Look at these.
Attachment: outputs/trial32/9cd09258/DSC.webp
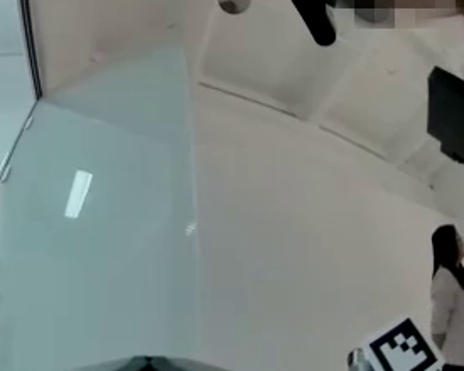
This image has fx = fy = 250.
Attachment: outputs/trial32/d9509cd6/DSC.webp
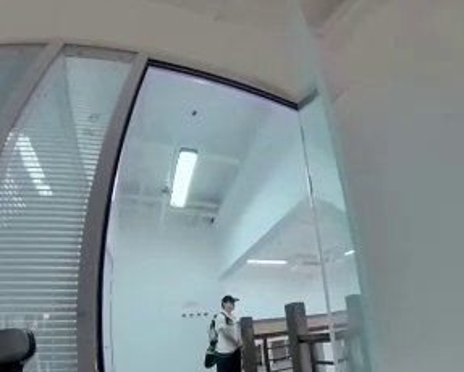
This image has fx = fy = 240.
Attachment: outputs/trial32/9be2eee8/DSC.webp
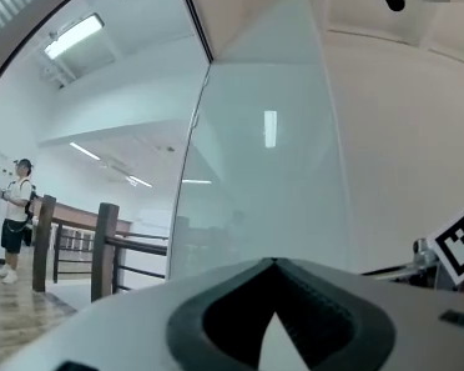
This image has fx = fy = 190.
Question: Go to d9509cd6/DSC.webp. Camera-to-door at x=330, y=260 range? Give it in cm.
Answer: 98 centimeters

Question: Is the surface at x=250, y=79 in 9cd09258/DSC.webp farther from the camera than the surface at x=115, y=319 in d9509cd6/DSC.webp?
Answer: Nope

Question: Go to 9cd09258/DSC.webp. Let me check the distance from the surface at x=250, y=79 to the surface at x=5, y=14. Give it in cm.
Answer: 257 centimeters

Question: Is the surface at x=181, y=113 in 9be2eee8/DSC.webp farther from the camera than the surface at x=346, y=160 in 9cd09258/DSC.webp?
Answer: Nope

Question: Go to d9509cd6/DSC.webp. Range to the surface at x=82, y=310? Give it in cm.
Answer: 65 centimeters

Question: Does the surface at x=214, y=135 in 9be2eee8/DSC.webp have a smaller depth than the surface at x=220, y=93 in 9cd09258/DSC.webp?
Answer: Yep

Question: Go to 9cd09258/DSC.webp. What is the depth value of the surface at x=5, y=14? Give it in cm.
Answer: 164 centimeters

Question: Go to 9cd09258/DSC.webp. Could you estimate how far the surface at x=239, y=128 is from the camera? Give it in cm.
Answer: 236 centimeters

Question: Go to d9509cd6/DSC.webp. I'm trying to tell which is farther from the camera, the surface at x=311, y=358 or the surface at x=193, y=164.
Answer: The surface at x=193, y=164

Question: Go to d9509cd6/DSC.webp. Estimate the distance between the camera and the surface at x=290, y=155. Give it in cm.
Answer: 256 centimeters

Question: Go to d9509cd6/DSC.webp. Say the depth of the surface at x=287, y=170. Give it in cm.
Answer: 256 centimeters

